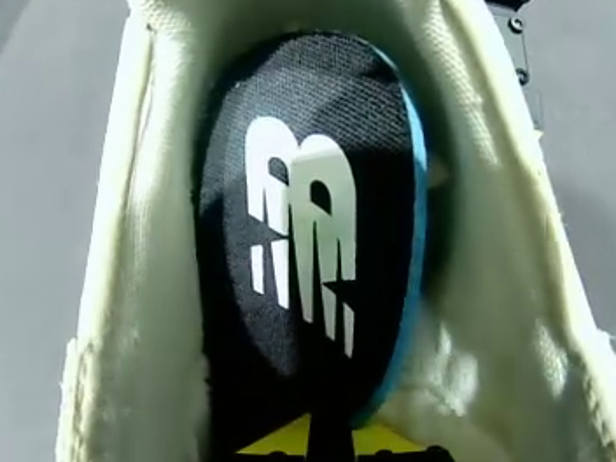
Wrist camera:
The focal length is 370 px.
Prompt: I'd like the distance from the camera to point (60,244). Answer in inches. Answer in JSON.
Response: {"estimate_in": 5.9}

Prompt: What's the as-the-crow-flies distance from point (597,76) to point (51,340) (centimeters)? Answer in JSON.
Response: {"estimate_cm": 29.7}

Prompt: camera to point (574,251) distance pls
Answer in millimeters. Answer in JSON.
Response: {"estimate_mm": 122}

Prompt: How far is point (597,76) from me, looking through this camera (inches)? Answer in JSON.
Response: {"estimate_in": 5.1}

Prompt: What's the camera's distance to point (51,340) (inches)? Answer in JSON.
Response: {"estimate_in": 5.7}

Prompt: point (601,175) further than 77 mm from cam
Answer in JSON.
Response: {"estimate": true}

